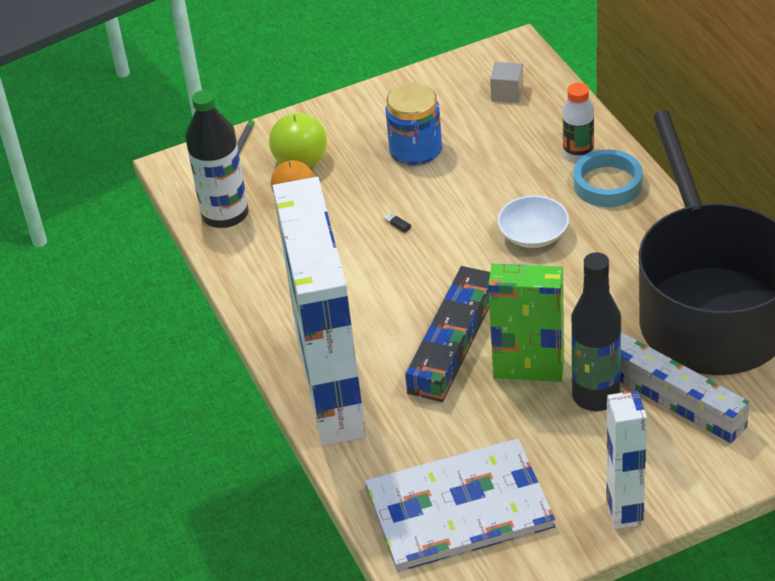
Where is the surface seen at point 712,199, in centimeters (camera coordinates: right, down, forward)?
(49.5, -13.8, 276.4)

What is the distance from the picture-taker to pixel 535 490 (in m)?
2.164

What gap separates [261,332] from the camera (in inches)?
94.94

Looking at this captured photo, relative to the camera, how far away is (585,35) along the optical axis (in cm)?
388.6

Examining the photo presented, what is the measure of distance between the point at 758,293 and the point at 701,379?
217 millimetres

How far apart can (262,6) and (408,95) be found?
1542mm

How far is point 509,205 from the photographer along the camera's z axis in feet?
8.241

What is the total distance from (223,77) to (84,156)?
360mm

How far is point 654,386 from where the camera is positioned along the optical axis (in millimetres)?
2252

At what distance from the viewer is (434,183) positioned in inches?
102.28

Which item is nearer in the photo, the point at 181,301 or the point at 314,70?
the point at 181,301

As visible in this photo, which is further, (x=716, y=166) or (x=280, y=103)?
(x=280, y=103)

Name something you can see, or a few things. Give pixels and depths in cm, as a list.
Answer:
- cube [507, 82]: 269.0 cm

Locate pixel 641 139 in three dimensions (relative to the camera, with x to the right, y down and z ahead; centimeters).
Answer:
(41.0, -24.4, 292.8)

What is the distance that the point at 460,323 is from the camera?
234.0cm

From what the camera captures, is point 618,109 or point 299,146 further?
point 618,109

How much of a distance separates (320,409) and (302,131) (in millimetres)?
531

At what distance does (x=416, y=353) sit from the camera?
7.572 ft
